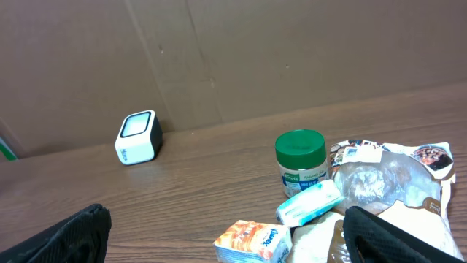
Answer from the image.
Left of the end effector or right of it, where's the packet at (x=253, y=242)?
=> right
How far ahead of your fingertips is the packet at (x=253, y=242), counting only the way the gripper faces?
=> 10 cm
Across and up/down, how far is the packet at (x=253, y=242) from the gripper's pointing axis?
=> 2 cm to the right; 13 cm down
